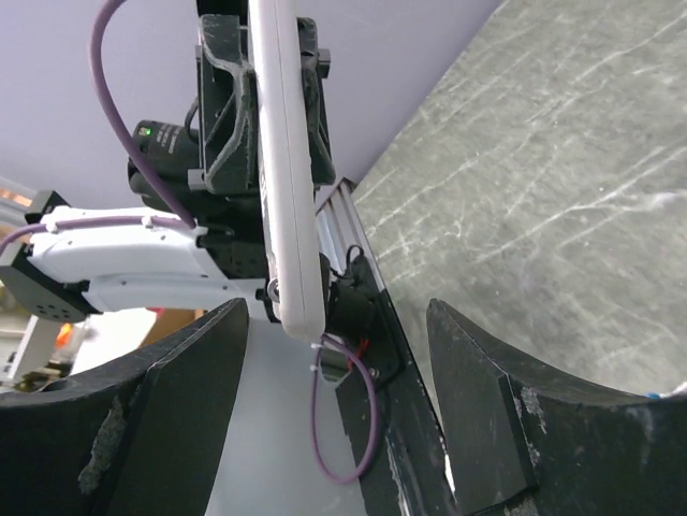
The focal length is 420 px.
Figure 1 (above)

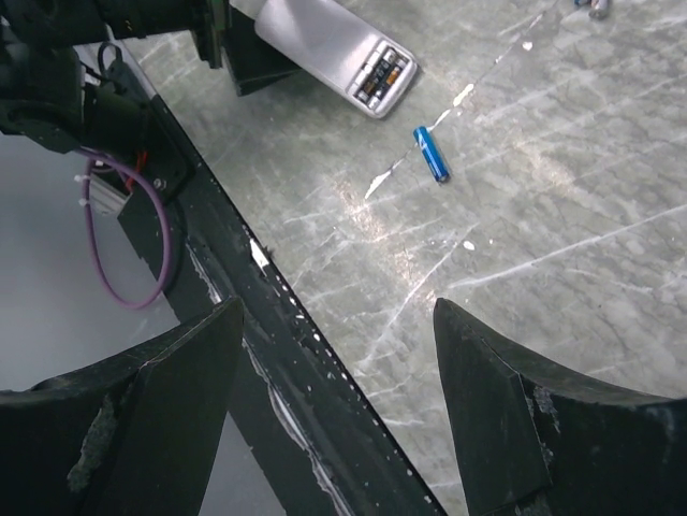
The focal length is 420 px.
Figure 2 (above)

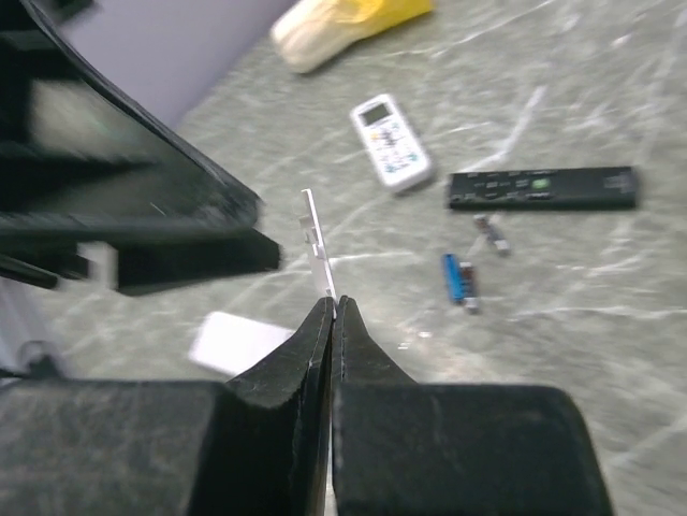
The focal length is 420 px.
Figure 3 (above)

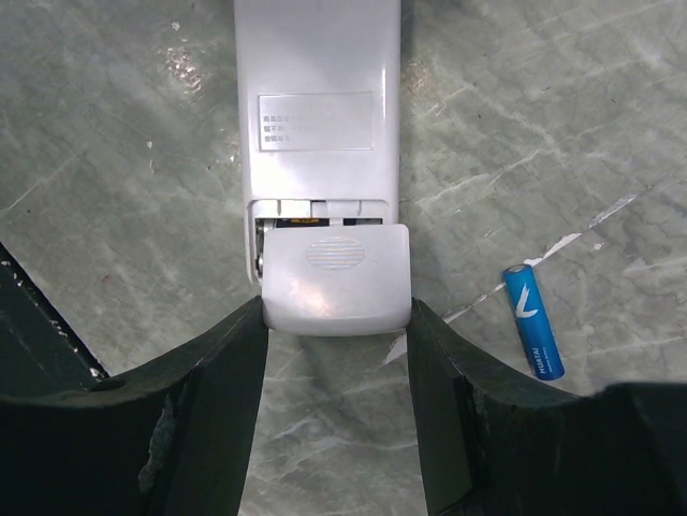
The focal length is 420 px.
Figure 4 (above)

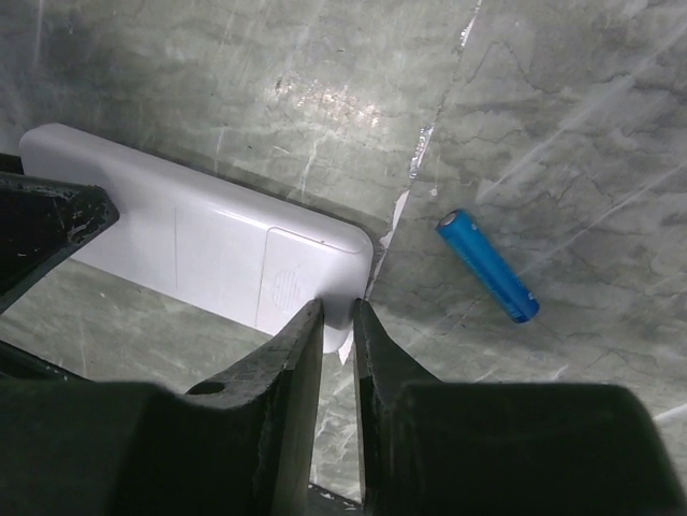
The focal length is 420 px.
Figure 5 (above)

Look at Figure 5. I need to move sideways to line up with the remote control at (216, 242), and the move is 4.2 cm to the left.
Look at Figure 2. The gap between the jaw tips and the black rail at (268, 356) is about 23.5 cm.
